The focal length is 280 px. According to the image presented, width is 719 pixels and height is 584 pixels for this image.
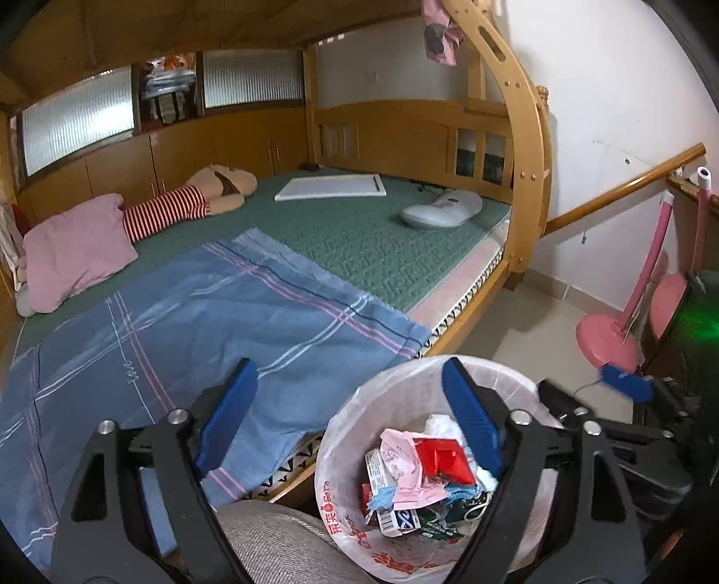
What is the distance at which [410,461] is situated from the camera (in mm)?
301

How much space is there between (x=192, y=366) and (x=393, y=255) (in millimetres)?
528

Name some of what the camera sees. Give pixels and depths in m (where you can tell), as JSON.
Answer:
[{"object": "grey-trousered knee", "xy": [278, 543]}, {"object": "pink wrapper", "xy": [402, 458], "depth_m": 0.314}, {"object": "red wrapper", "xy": [443, 456], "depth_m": 0.262}, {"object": "plastic liner", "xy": [355, 418], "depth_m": 0.295}, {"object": "wooden bunk bed", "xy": [485, 298], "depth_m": 0.630}]

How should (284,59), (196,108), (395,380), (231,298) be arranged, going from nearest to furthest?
(395,380) → (231,298) → (196,108) → (284,59)

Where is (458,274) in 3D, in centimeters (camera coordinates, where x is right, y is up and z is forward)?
(26.6, 3.5, 63.1)

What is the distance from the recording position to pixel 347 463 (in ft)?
0.948

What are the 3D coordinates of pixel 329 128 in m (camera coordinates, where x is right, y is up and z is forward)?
(-0.126, 1.059, 1.605)

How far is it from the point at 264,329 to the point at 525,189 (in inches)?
28.76

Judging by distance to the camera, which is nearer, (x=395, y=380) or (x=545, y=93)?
(x=395, y=380)

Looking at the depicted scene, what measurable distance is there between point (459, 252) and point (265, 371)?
1.881ft

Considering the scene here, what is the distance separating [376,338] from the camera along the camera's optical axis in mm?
454

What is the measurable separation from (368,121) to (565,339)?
1.490m

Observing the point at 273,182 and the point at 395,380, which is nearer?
the point at 395,380

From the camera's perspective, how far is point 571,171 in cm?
83.0

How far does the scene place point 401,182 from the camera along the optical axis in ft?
4.468

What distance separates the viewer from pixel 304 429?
314 mm

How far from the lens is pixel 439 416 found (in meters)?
0.358

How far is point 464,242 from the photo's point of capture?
0.756 m
